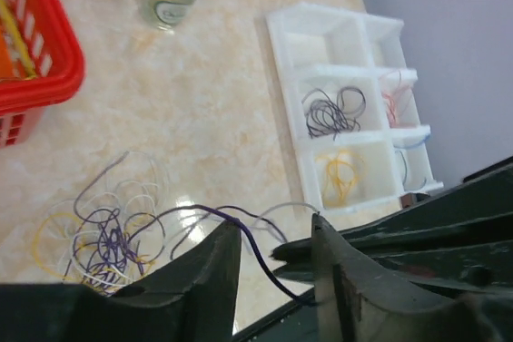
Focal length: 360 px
Should a planner that only sees the right half of the picture be able to grasp the red basket located at (10, 110)?
A: yes B: no
B
For someone facing the lens head-on, which arm, right or left, could reach the red basket located at (10, 110) without crossing their body?
A: right B: left
A
